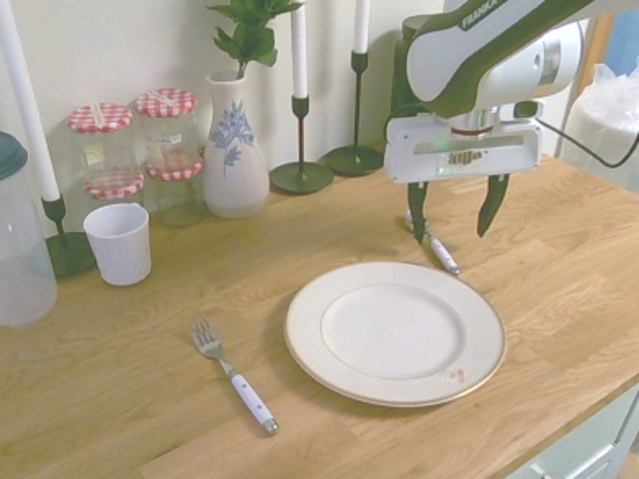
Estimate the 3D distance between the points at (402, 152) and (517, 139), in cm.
14.7
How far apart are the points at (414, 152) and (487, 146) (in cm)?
9.4
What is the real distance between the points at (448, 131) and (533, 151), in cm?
11.9
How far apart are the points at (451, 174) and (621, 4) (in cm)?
34.7
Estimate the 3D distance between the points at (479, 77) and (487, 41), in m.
0.04
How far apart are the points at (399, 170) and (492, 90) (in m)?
0.20
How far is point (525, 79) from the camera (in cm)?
62.9
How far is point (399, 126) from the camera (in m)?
0.79
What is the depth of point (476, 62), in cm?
57.5
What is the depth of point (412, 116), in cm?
78.6
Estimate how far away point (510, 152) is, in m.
0.81
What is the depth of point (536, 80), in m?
0.64
